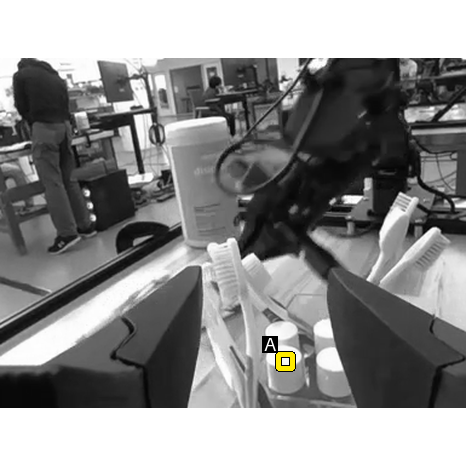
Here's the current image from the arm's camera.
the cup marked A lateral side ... Right.
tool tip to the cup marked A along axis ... 10.6 centimeters.
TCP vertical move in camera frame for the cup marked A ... Down.
